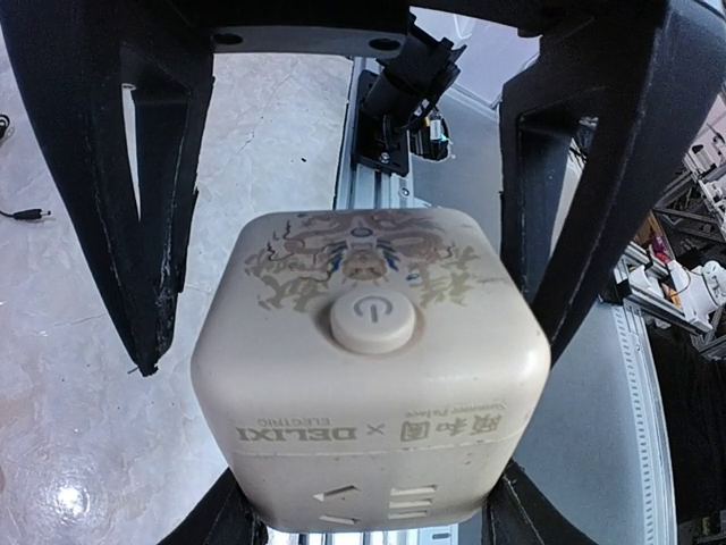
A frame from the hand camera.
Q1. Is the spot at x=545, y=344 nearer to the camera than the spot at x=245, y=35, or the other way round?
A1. spot at x=545, y=344

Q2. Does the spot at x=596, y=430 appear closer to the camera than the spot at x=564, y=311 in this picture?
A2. No.

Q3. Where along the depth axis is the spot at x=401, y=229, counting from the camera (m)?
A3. 0.08

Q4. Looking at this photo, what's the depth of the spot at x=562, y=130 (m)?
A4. 0.08

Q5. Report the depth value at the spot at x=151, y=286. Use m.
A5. 0.08

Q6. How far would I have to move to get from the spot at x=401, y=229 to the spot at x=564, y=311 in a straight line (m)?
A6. 0.03

